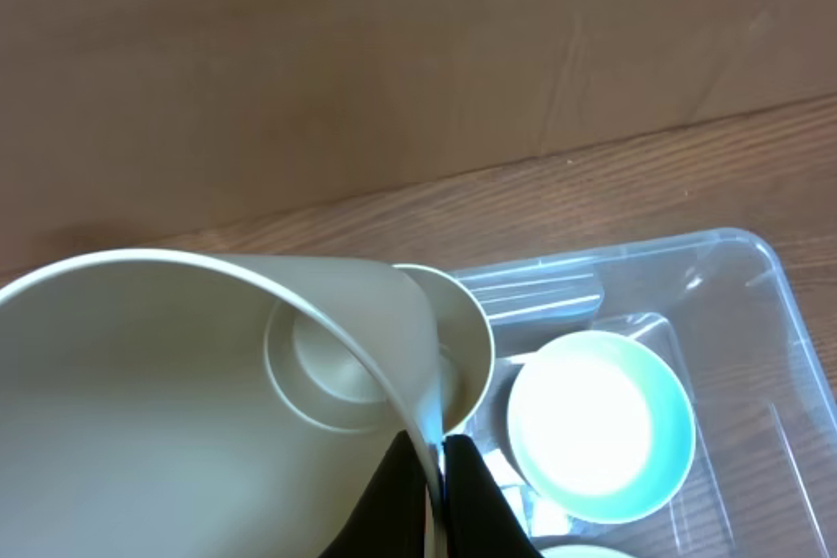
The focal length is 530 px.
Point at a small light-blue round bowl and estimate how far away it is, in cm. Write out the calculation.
Position in the image: (597, 389)
Opposite edges: (538, 491), (665, 364)
Span in pixels = √((665 - 538)² + (491 - 364)²) = 180 px
Actual span ≈ 12.1 cm
Distance from the camera = focal length · actual span / span in pixels = 530 · 12.1 / 180 = 35.6 cm
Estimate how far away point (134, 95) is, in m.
0.310
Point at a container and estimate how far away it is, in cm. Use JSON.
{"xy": [688, 292], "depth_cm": 37.2}
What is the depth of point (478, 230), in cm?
47.0
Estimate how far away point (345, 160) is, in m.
0.422
